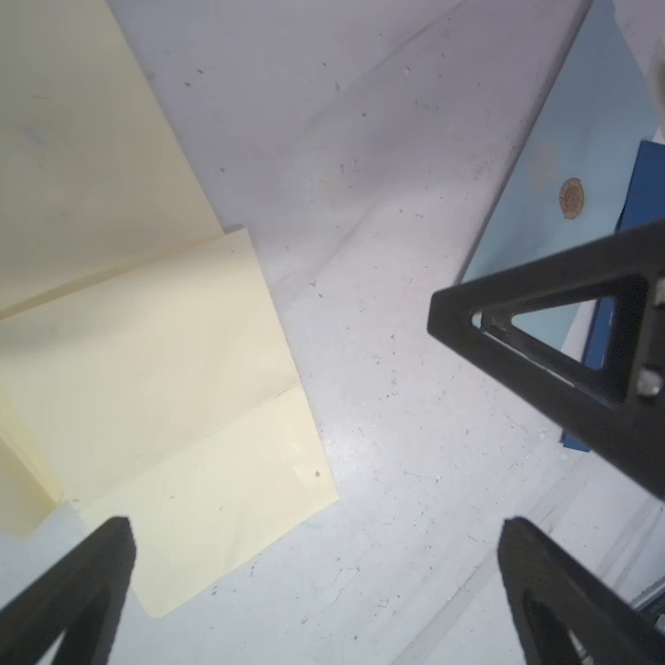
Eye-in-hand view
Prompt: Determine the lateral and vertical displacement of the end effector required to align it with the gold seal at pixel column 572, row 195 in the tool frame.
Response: 171mm to the right and 49mm up

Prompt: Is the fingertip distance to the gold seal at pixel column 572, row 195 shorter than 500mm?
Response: yes

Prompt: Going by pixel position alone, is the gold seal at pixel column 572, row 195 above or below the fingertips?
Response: above

